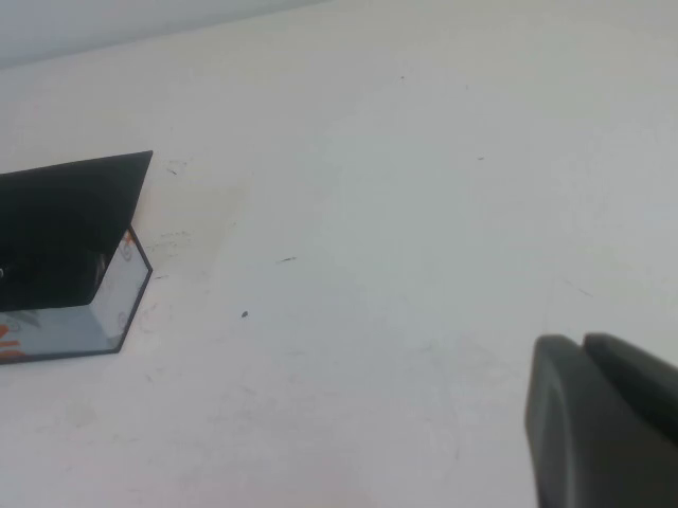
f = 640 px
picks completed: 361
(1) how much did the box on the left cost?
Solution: Can't tell the box's price from a photo.
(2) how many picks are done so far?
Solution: 361 picks
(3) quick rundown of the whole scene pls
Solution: A mostly bare, whitish tabletop with some scuffs and specks on it. A box with a black top and pale sides with orange markings is cut off by the left edge. A dark, out-of-focus shape, likely part of the gripper, fills the bottom right corner.
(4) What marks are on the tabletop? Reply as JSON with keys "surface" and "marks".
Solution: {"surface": "tabletop", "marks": "small dark specks and faint scuffs"}
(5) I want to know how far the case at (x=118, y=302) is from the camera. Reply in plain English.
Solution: Its depth is about 14.3 inches.
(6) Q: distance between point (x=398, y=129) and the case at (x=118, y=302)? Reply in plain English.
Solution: Just about 9.4 inches.
